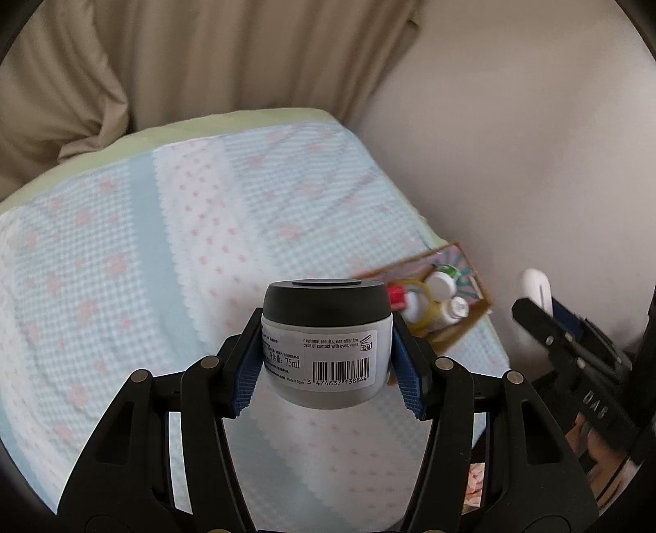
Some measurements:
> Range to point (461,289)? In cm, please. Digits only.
50.7
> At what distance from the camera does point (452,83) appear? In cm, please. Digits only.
56.7
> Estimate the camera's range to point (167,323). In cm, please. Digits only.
33.5
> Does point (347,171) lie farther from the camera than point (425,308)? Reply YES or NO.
YES.
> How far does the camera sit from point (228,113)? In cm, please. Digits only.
55.8
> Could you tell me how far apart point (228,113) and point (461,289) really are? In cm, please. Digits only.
72.4
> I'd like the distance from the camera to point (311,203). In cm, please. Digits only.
52.9
